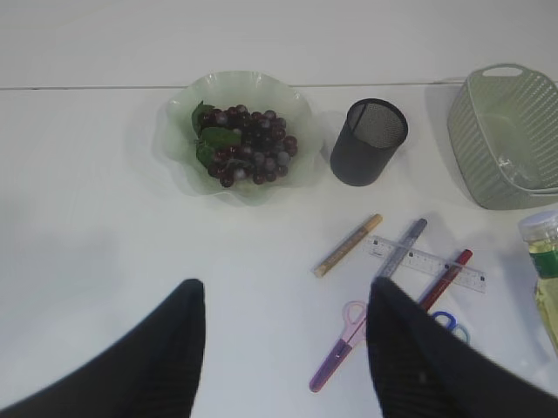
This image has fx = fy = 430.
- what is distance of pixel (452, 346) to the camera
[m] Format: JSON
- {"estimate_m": 0.084}
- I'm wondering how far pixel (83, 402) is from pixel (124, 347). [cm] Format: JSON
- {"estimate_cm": 1.8}
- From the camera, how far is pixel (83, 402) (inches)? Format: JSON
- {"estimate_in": 2.5}
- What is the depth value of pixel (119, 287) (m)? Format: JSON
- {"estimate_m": 0.523}
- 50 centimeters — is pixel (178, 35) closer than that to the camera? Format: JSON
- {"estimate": false}
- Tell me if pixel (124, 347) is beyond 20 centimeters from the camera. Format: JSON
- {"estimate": false}
